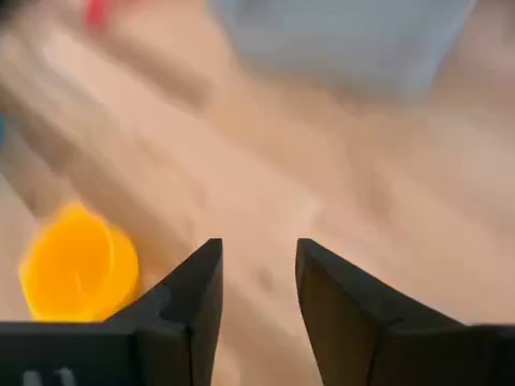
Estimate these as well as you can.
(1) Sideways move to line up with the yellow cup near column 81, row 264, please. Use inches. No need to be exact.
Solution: left 5 inches
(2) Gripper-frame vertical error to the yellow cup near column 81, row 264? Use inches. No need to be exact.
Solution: down 4 inches
